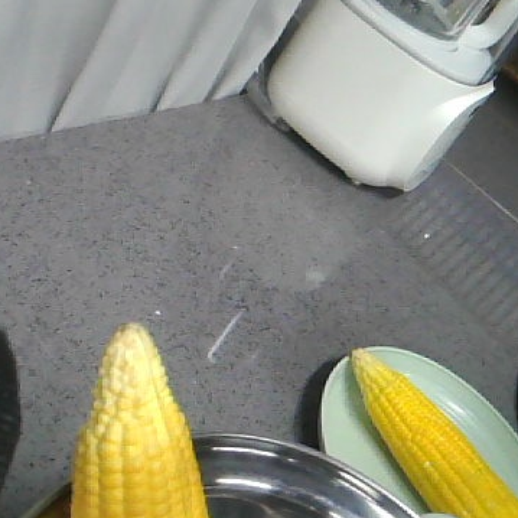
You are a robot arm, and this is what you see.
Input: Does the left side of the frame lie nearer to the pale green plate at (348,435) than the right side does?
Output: no
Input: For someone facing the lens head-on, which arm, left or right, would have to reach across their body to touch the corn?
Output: right
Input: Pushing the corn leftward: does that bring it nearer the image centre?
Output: yes
